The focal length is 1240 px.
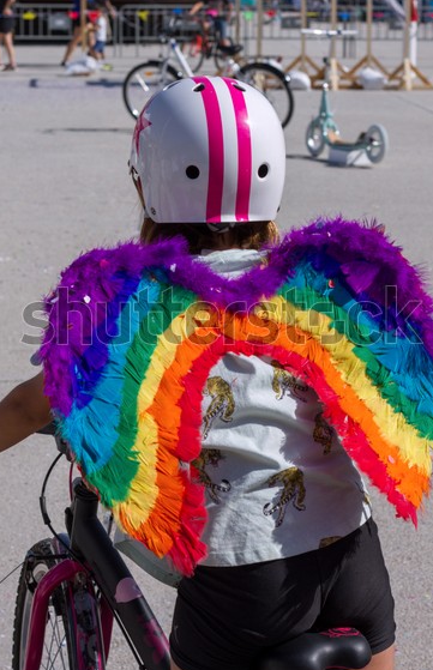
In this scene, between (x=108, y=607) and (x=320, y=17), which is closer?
(x=108, y=607)

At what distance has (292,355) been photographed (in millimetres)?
2023

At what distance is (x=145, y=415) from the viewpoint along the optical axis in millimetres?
2017

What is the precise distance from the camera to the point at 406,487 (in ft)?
6.81

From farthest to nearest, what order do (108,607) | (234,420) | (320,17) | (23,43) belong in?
1. (320,17)
2. (23,43)
3. (108,607)
4. (234,420)

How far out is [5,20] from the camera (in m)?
21.5

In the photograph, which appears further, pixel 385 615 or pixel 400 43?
pixel 400 43

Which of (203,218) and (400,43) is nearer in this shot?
(203,218)

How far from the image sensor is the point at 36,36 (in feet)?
95.2

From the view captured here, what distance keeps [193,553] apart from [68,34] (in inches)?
1159

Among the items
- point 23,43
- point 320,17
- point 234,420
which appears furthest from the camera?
point 320,17

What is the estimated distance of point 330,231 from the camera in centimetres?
211

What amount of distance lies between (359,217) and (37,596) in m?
7.24

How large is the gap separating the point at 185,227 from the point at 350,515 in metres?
0.59

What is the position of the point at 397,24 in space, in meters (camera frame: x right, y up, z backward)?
(4.69, 8.04, -31.91)

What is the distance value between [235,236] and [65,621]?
0.88m

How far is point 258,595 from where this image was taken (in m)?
1.98

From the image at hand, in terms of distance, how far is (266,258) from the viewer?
2126 millimetres

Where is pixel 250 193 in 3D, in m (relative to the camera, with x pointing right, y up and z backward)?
(0.06, 0.25, -2.17)

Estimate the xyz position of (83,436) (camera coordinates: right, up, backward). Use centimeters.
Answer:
(-21, -16, -199)

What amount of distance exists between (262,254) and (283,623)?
62 cm

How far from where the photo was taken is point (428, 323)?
2.12 meters

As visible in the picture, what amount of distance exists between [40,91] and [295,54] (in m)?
9.65
